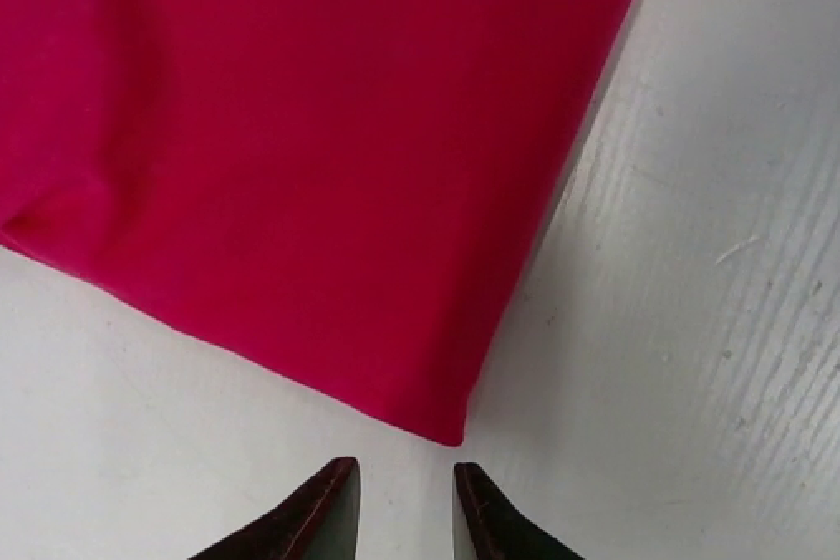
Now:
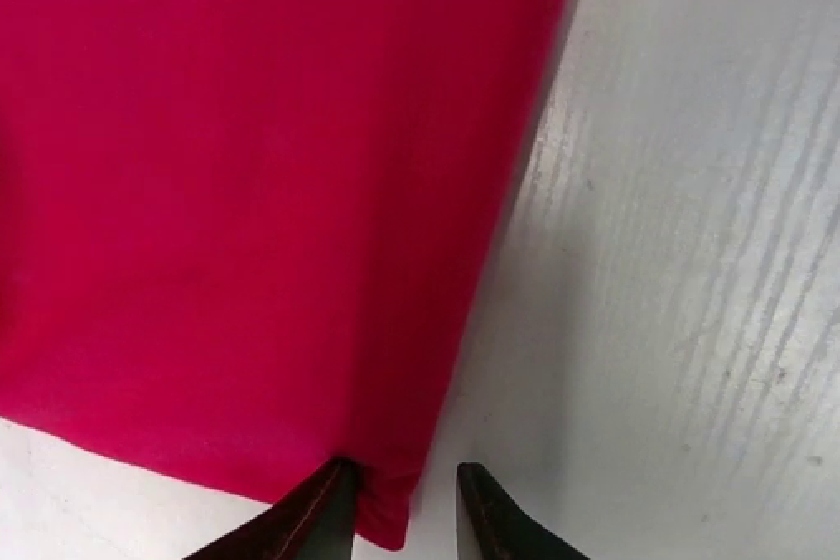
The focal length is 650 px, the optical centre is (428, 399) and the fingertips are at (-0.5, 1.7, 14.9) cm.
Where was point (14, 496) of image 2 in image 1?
[102, 393]
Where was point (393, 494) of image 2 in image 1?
[453, 396]
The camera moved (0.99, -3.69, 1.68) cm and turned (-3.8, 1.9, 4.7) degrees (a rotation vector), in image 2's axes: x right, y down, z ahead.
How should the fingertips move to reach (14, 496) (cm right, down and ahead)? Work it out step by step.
In image 1: (102, 393)
Lens distortion: small
With the camera's turn undone = (102, 393) rotated by (3.8, -1.9, -4.7) degrees = (73, 378)
Parallax in y = 378 - 496 = -118 px
Pixels from centre = 378 - 399 = -21 px
Depth = (focal length × move down - pixels from centre × move ahead) / parallax = (650 × (-3.69) - (-21) × 1.68) / (-118) = (-2398.5 - (-35.28)) / (-118) = -2363.22 / (-118) = 20.0 cm
Right of the camera ≈ -12.9 cm
Down from the camera ≈ 3.0 cm
Offset = (right, down, depth) - fingertips = (-12.9, 3.0, 20.0) - (-0.5, 1.7, 14.9) = (-12.4, 1.3, 5.1) cm
Between the fingers? no
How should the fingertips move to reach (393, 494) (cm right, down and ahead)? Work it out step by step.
In image 1: (453, 396)
Lens distortion: small
With the camera's turn undone = (453, 396) rotated by (3.8, -1.9, -4.7) degrees = (429, 352)
Parallax in y = 352 - 494 = -142 px
Pixels from centre = 352 - 399 = -47 px
Depth = (focal length × move down - pixels from centre × move ahead) / parallax = (650 × (-3.69) - (-47) × 1.68) / (-142) = (-2398.5 - (-78.96)) / (-142) = -2319.54 / (-142) = 16.3 cm
Right of the camera = (x - centre x) × depth / focal length = (393 - 428) × 16.3 / 650 = -0.9 cm
Down from the camera = (y - centre y) × depth / focal length = (494 - 399) × 16.3 / 650 = 2.4 cm
Offset = (right, down, depth) - fingertips = (-0.9, 2.4, 16.3) - (-0.5, 1.7, 14.9) = (-0.4, 0.7, 1.4) cm
Between the fingers? maybe
